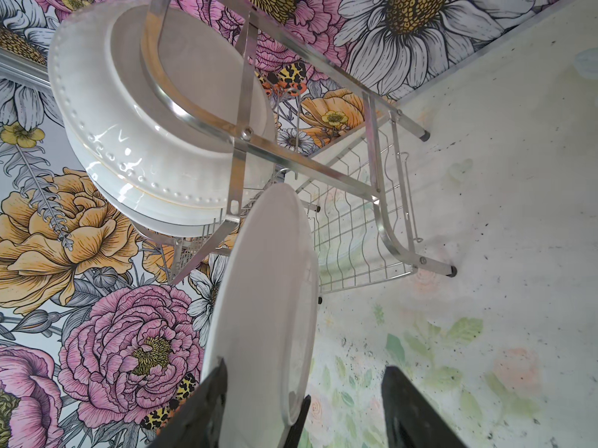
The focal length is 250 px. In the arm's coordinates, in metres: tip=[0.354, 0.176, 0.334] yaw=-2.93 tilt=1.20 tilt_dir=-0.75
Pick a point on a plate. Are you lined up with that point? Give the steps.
Plate: at (262, 329)
Where the gripper would land if lowered straight down: (553, 360)
Offset right in the picture ≈ -0.027 m
Offset up in the picture ≈ 0.019 m
Picture right, in the arm's axes = (cos(yaw), sin(yaw)) = (cos(-2.93), sin(-2.93)) = (-0.978, -0.210)
Picture up, in the arm's axes = (-sin(yaw), cos(yaw)) = (0.210, -0.978)
Move = offset right × picture right + offset up × picture up = -0.027 × (-0.978, -0.210) + 0.019 × (0.210, -0.978) = (0.030, -0.013) m
Target = tip + move = (0.354, 0.176) + (0.030, -0.013) = (0.384, 0.163) m
Length of the move = √(0.030² + (-0.013)²) = 0.033 m
Lined up (within 0.02 m)? 0.033 ≥ 0.02, so no
